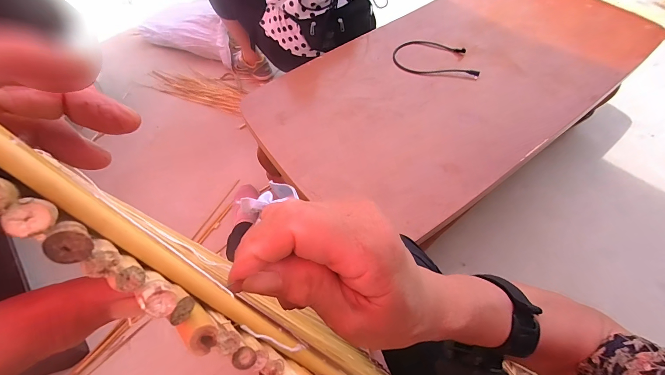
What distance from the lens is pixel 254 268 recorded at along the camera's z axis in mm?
126

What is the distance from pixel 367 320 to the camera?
14.3cm

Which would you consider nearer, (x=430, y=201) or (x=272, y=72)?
(x=430, y=201)

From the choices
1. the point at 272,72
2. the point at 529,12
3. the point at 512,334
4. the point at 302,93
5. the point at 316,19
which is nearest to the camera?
the point at 512,334

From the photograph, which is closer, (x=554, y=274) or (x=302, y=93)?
(x=302, y=93)

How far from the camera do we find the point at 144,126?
3.807 ft

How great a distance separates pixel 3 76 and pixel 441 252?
96.5 centimetres

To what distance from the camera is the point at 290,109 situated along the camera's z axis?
29.90 inches

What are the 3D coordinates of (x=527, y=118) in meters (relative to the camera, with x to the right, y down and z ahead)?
(0.473, -0.166, 0.735)

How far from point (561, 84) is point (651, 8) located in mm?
1821

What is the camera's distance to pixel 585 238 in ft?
3.234

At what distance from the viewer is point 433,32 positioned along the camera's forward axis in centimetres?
92.3

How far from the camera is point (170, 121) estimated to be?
3.963ft

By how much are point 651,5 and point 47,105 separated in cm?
279.1

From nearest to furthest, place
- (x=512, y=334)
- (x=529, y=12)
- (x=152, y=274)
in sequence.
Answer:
(x=152, y=274) → (x=512, y=334) → (x=529, y=12)

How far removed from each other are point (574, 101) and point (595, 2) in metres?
0.466

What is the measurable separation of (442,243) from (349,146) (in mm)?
448

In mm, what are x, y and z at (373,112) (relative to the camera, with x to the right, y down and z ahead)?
(101, -186, 750)

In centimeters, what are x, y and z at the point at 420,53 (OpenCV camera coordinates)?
(24.9, -37.8, 85.4)

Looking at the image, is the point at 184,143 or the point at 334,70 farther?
the point at 184,143

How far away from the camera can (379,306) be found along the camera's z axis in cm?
14.1

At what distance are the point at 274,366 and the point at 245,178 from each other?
105.8 cm

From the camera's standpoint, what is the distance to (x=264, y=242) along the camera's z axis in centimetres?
12.4
